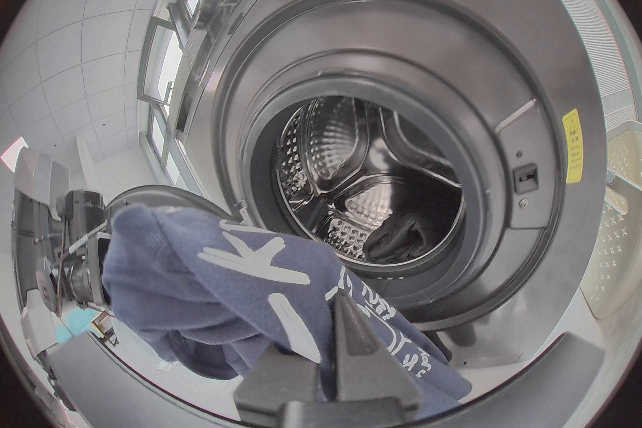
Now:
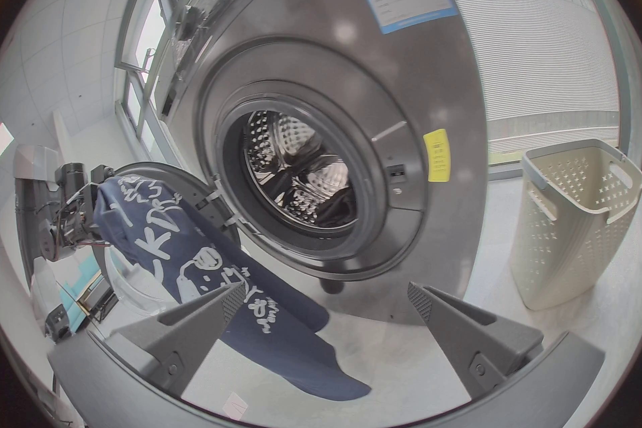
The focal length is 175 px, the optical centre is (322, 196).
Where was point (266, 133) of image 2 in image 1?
[297, 155]
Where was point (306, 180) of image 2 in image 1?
[344, 208]
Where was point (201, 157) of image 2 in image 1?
[222, 179]
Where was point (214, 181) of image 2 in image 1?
[239, 211]
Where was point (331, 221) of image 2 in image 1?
[392, 255]
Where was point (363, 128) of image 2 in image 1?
[481, 111]
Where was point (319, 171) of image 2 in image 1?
[358, 196]
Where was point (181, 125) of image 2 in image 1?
[198, 139]
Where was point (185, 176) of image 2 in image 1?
[204, 203]
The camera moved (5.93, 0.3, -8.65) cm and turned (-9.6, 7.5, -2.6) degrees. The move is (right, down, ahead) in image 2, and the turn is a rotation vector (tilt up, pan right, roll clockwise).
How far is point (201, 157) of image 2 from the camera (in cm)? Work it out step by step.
In image 1: (222, 179)
Lens distortion: too large to triangulate
Depth ≈ 34.6 cm
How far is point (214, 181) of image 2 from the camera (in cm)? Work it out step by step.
In image 1: (239, 211)
Lens distortion: too large to triangulate
Depth ≈ 38.6 cm
